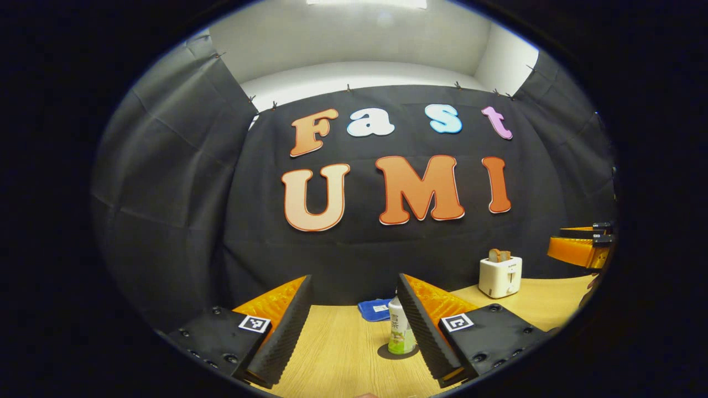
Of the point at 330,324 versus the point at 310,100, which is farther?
the point at 310,100

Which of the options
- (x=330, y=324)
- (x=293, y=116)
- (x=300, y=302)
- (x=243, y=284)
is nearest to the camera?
(x=300, y=302)

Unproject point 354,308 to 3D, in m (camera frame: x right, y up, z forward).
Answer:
(0.002, -0.447, 0.545)

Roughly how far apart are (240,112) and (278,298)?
50.23 inches

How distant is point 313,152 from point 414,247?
63.5 centimetres

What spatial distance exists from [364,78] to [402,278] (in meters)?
1.57

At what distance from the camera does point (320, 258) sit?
616 millimetres

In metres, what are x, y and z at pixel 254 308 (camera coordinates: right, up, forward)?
(-0.064, -0.077, 0.080)

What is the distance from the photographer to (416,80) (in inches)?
41.44

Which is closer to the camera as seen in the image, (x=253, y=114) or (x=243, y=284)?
(x=243, y=284)

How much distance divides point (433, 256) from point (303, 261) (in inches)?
19.52

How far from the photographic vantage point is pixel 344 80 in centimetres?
112.6

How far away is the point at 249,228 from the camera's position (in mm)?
663

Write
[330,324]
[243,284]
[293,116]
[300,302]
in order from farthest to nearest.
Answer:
[293,116], [243,284], [330,324], [300,302]

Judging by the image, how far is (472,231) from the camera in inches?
23.06

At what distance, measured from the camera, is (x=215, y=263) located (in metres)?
0.56

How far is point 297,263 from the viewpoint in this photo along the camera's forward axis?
0.62 meters

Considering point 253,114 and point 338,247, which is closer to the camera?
point 338,247

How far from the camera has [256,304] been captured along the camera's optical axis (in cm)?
8.6

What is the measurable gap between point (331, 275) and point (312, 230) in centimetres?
20.6

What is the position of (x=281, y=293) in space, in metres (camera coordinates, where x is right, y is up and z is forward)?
(-0.054, -0.077, 0.107)

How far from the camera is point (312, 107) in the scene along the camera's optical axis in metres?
0.92

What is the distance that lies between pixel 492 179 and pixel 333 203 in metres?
0.70
